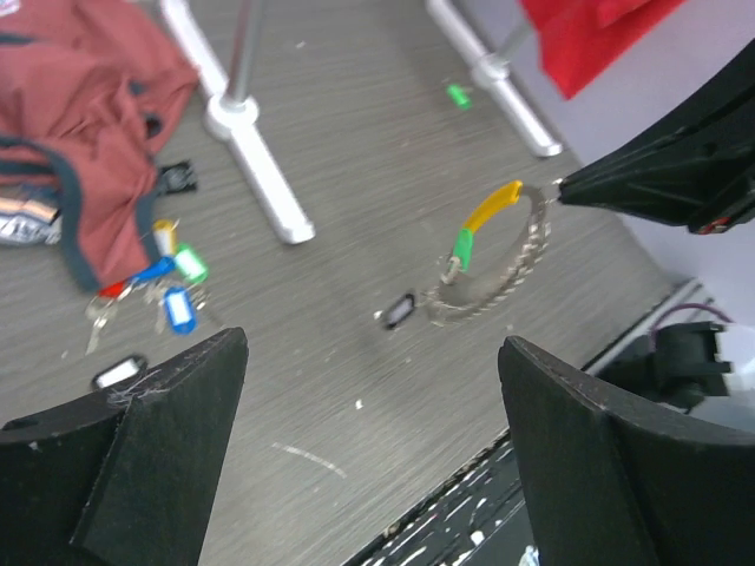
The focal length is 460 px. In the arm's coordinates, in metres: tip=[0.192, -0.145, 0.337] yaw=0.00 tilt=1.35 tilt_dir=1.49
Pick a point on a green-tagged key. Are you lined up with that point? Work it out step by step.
Green-tagged key: pixel (190, 264)
Going straight down, the gripper lands at: (250, 447)
Error right in the image ≈ -0.083 m
Error up in the image ≈ 0.174 m
Image right, in the arm's axes = (cos(yaw), sin(yaw)) = (cos(0.00), sin(0.00)) = (1.000, 0.000)
Image up, in the arm's axes = (-sin(yaw), cos(yaw)) = (0.000, 1.000)
Move = error right * image right + error up * image up = -0.083 * (1.000, 0.000) + 0.174 * (0.000, 1.000) = (-0.083, 0.174) m
Goal = tip + move = (0.192, -0.145) + (-0.083, 0.174) = (0.109, 0.029) m
Distance to move = sqrt((-0.083)^2 + 0.174^2) = 0.193 m
Lined up (within 0.02 m)? 0.193 >= 0.02, so no
